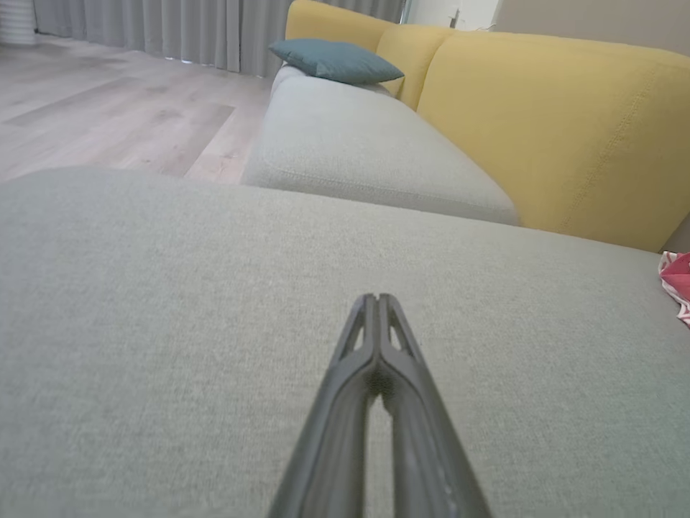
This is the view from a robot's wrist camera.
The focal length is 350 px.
Can you tell me whether the surface at 275,424 or the surface at 679,381 is closer to the camera? The surface at 275,424
Now determine: the surface at 414,26 or the surface at 71,23, which is farther from the camera? The surface at 71,23
What distance is the surface at 435,270 from the camera at? 33.0 cm
Give the 3D distance separating the surface at 435,270 and the surface at 679,381. 22.8 cm
distance from the surface at 571,330 to the surface at 338,35? 276.3 cm
What's the camera's distance to the surface at 338,35? 251.1 cm
Estimate how far from the lens the surface at 571,330 is. 29.0 cm
